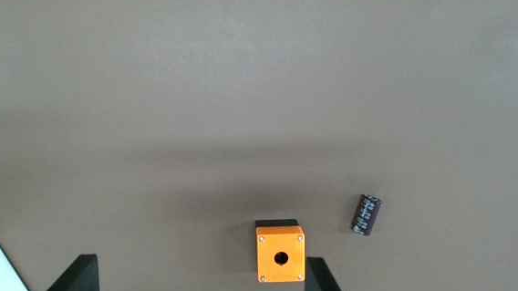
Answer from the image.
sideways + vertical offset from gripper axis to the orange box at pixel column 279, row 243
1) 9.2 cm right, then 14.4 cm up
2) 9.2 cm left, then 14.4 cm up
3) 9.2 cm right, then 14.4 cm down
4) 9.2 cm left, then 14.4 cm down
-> 3
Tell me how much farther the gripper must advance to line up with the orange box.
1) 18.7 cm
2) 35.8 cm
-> 2
